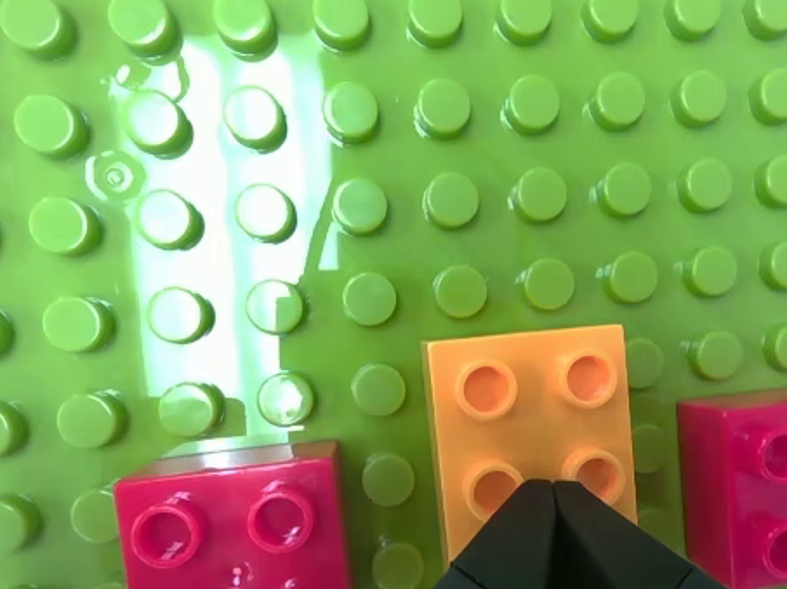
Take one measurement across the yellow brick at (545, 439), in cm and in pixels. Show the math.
Actual span ≈ 3.1 cm
Endpoints: (435, 450), (629, 432)
Apparent span = √((629 − 435)² + (450 − 432)²) = 195 px
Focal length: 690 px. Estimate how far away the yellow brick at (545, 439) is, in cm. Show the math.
Depth = focal length × actual span / apparent span = 690 × 3.1 / 195 = 11.0 cm
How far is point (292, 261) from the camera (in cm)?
11.0
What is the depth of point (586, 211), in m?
0.117
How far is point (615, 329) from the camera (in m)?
0.108
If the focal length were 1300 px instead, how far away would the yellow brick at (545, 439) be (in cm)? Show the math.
Depth = focal length × actual span / apparent span = 1300 × 3.1 / 195 = 20.7 cm
